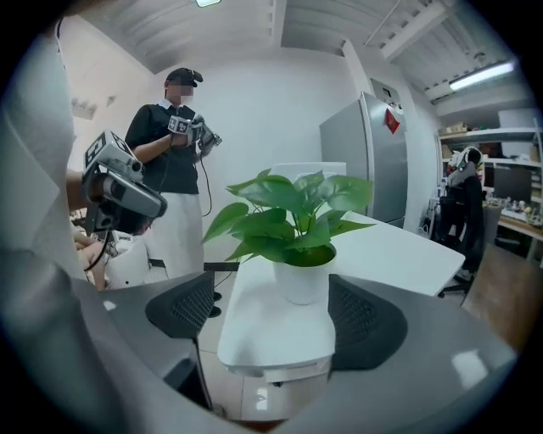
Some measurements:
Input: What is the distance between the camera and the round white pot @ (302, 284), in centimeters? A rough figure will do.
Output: 17 cm.
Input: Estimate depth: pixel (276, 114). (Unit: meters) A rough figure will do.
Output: Depth: 1.06 m.
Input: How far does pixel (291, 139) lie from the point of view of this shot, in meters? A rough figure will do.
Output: About 1.12 m.
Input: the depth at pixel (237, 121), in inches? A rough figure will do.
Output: 42 in.
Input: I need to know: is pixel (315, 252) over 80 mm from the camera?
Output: Yes
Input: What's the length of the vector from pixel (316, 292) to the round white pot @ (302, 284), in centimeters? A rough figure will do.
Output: It comes to 3 cm.
